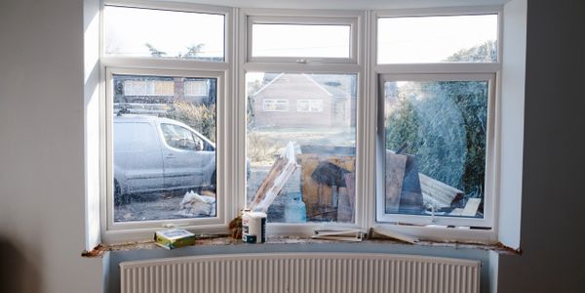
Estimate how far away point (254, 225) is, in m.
2.83
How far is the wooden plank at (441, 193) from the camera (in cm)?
304.1
